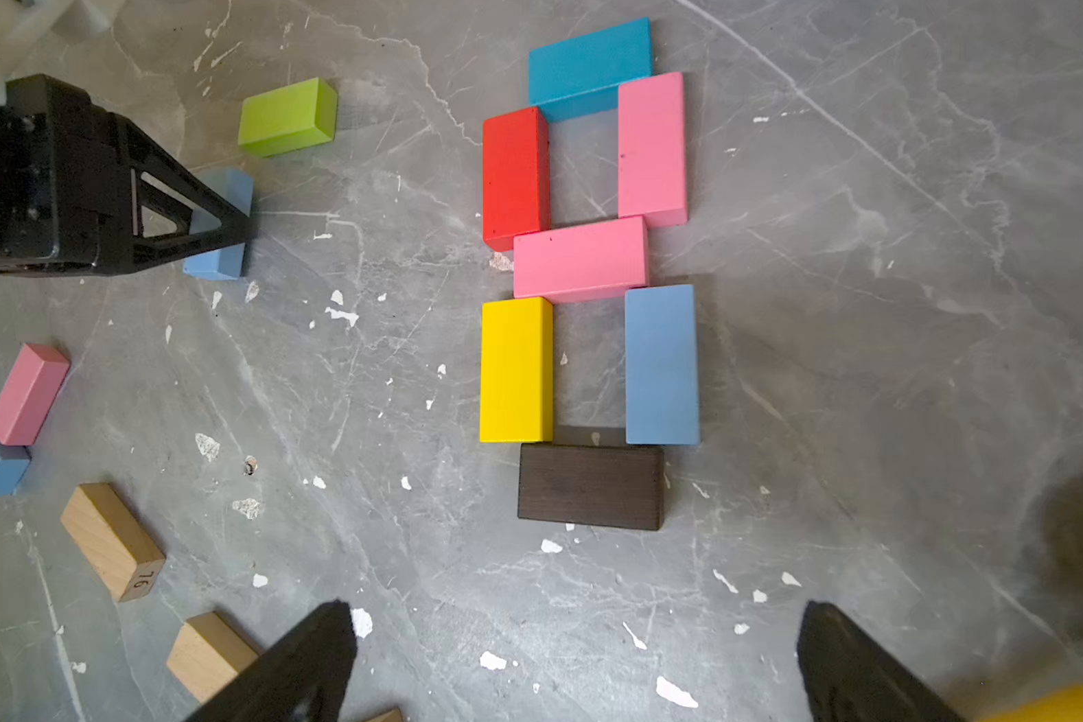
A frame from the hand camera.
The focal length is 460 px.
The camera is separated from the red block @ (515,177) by 0.219 metres.
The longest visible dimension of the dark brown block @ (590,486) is 0.059 metres.
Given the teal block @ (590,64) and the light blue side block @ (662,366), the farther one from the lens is the teal block.
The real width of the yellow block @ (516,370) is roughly 0.033 metres.
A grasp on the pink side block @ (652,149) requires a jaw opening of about 0.029 metres.
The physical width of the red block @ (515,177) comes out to 0.032 metres.
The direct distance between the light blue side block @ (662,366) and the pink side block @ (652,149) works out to 0.088 metres.
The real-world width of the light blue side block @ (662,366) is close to 0.028 metres.
